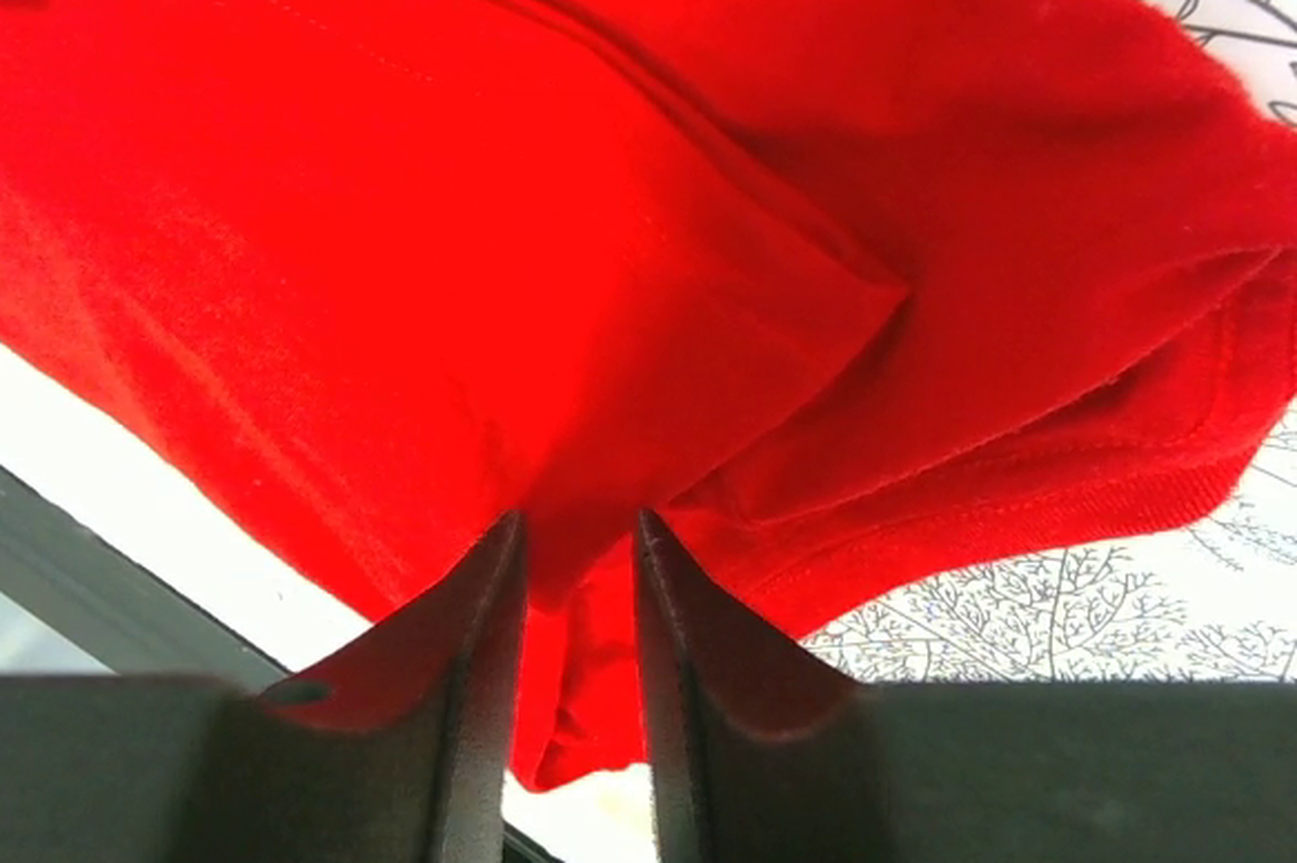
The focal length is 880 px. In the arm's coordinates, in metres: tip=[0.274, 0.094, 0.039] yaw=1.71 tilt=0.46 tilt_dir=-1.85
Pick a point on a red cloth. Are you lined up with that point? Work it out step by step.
Red cloth: at (790, 212)
Where the gripper would land: (596, 500)
Gap right in the picture ≈ 0.024 m
Gap up in the picture ≈ 0.057 m
Picture right, in the arm's axes = (cos(yaw), sin(yaw)) = (cos(1.71), sin(1.71)) = (-0.139, 0.990)
Picture up, in the arm's axes = (-sin(yaw), cos(yaw)) = (-0.990, -0.139)
Move = gap right · picture right + gap up · picture up = 0.024 · (-0.139, 0.990) + 0.057 · (-0.990, -0.139) = (-0.060, 0.016) m
Goal = tip + move = (0.274, 0.094) + (-0.060, 0.016) = (0.214, 0.110) m
Distance to move = √((-0.060)² + 0.016²) = 0.062 m
Lined up (within 0.02 m)? 0.062 ≥ 0.02, so no
